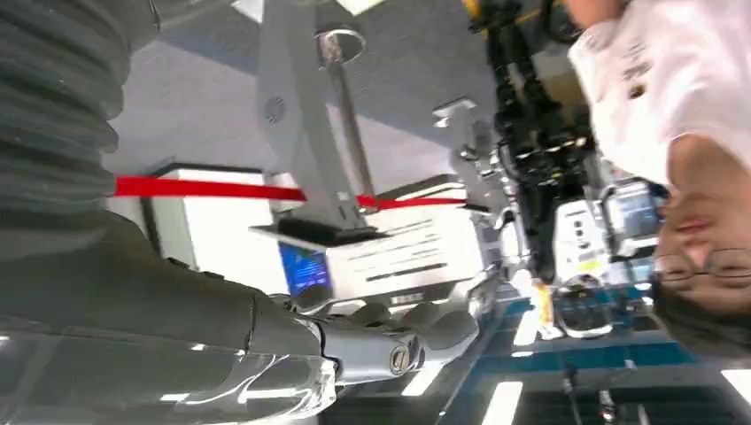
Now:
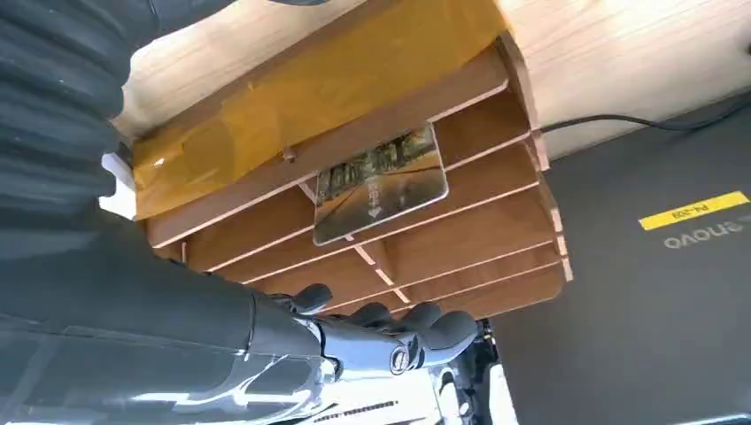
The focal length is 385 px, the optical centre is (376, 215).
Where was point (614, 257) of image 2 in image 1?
out of view
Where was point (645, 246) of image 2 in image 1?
out of view
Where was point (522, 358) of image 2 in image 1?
out of view
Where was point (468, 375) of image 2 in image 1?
[531, 216]
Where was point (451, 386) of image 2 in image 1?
[512, 226]
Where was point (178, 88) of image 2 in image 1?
out of view
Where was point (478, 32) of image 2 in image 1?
out of view
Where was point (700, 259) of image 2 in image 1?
out of view
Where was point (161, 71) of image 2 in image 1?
out of view
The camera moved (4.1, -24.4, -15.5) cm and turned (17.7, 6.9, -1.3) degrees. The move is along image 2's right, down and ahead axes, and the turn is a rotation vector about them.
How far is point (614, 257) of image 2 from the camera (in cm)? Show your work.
In image 1: out of view, so can't triangulate
Depth by eye ≈ 30.8 cm
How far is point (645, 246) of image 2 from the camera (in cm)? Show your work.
In image 1: out of view, so can't triangulate
Depth by eye ≈ 30.3 cm
